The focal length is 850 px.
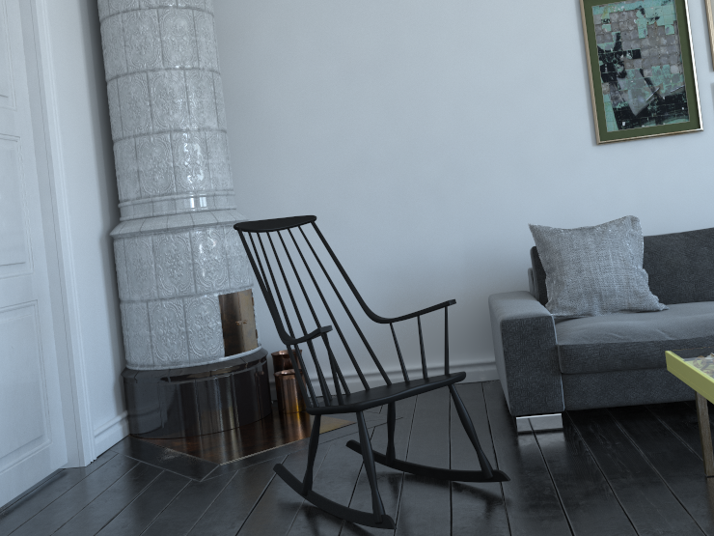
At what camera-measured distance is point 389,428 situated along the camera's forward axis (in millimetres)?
3235

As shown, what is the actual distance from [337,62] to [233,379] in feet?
6.00

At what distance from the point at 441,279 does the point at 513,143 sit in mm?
849

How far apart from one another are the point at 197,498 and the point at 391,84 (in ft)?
8.21

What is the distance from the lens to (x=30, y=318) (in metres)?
3.66

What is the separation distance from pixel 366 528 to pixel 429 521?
0.66 ft

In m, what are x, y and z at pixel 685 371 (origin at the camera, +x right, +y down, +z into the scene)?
(1.02, 0.32, 2.68)

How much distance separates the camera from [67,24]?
414cm

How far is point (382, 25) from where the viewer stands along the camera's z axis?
4.67 m

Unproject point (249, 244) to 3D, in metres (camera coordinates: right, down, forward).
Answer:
(-0.58, -0.13, 4.55)

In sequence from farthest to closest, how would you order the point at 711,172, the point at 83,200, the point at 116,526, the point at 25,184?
the point at 711,172, the point at 83,200, the point at 25,184, the point at 116,526

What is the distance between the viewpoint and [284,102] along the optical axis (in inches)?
187

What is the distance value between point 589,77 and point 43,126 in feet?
9.22

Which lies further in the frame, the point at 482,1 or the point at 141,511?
the point at 482,1

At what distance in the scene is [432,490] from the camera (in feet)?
9.92

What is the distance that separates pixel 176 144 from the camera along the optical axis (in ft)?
13.8

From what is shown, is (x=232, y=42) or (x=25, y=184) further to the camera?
(x=232, y=42)

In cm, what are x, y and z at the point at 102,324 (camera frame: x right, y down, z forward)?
(-127, 28, 427)

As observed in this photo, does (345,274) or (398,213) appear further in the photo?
(398,213)

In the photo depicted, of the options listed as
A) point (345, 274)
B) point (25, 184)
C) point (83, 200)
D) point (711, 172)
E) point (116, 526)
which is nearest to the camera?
point (116, 526)

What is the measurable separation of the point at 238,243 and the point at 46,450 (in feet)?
4.39

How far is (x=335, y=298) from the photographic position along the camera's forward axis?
480 cm

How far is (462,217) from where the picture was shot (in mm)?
4698
